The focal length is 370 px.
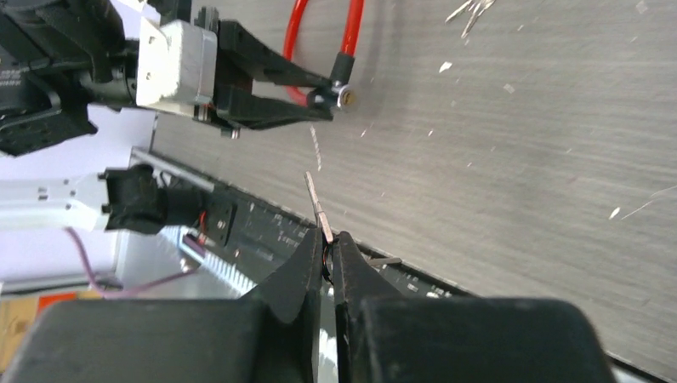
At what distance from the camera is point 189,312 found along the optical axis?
0.033 meters

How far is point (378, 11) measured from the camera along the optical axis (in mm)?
396

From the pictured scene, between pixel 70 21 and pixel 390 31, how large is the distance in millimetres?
280

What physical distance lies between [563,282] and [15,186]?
0.563 m

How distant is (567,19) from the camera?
0.929ft

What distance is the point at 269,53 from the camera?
289 millimetres

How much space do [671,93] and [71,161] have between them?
885 mm

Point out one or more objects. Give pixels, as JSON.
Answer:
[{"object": "thin silvery blade", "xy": [316, 205]}]

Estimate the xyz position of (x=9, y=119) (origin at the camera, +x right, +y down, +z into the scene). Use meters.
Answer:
(-0.245, -0.054, 0.268)

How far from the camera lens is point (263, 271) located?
48.8 cm

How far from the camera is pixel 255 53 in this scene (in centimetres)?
27.8

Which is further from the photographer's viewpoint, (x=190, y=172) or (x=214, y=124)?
(x=190, y=172)

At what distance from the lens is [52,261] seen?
0.719 meters

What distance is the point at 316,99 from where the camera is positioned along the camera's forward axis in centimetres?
33.2

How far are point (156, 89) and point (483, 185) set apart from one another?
0.259 meters

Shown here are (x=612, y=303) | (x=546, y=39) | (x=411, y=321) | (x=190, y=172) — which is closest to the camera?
(x=411, y=321)

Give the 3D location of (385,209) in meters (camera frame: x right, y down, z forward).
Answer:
(0.048, 0.019, 0.378)

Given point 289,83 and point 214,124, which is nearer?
point 214,124
